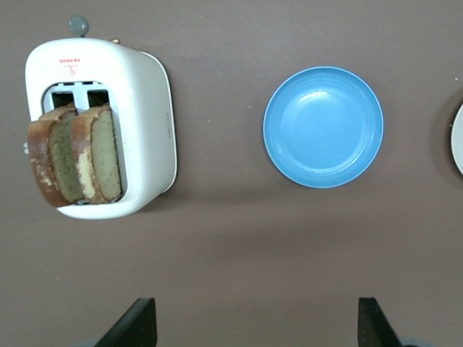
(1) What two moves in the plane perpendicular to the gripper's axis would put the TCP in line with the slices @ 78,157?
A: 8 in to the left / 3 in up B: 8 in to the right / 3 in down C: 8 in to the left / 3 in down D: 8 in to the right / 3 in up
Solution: A
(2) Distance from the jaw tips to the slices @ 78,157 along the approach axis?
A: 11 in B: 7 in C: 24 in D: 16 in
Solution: B
